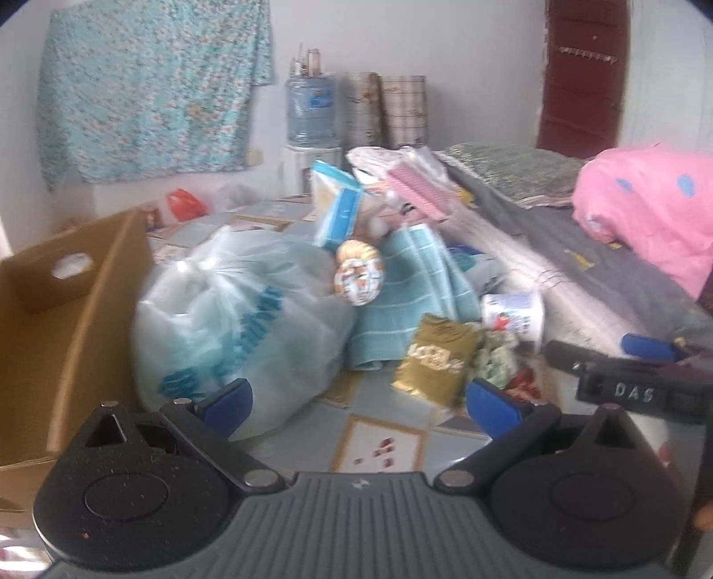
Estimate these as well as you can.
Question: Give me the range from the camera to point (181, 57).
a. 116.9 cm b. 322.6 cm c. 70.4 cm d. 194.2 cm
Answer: a

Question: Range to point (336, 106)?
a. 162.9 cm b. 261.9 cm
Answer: a

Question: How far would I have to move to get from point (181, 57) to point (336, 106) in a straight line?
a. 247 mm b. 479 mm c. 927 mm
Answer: c

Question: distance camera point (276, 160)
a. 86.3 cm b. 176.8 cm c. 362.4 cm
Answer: b

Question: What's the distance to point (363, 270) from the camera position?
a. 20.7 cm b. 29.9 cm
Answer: b

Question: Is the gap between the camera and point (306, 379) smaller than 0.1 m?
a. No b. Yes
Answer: a

